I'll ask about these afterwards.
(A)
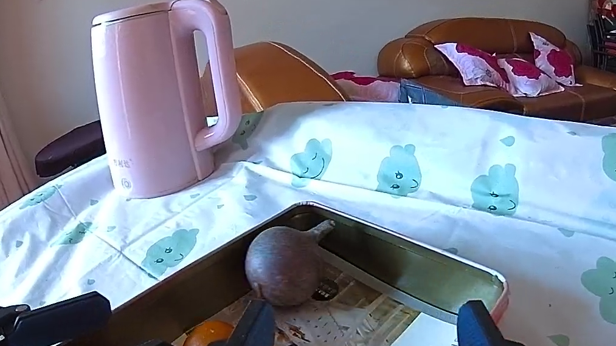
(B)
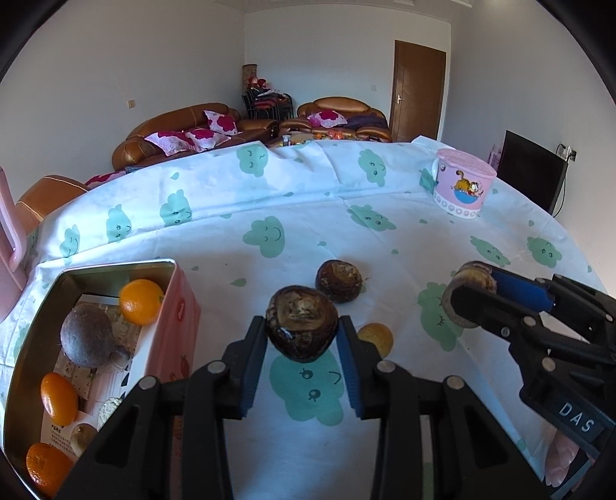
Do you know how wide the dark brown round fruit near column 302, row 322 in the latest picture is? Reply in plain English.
I'd say 37 mm.
